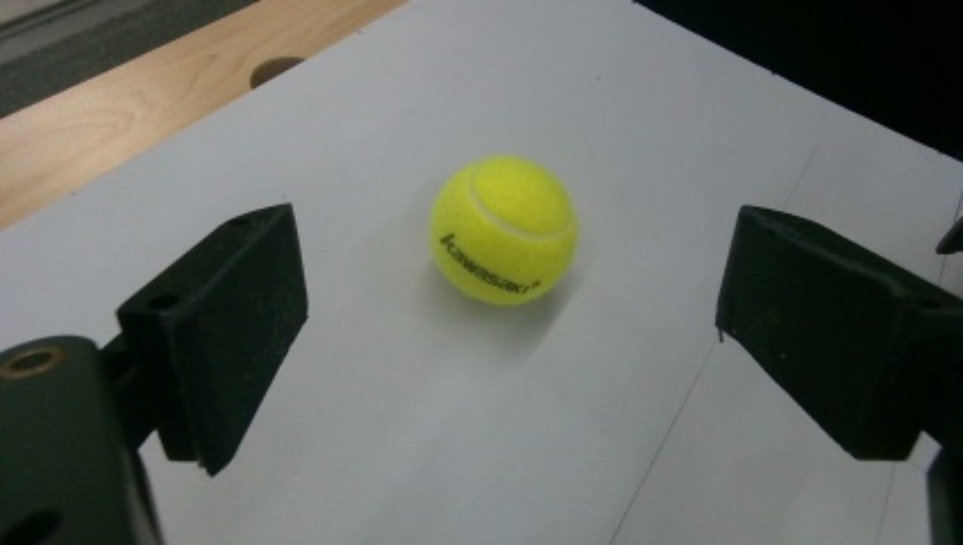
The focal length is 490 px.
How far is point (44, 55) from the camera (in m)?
1.202
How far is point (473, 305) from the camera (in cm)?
24.0
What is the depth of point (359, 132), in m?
0.292
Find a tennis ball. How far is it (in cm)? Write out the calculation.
Pixel: (503, 212)
Edges: (503, 157), (503, 303)
Size in pixels = 303 − 157 = 146 px
Actual size ≈ 6.1 cm
Distance = focal length × actual size / size in pixels = 490 × 6.1 / 146 = 20.5 cm
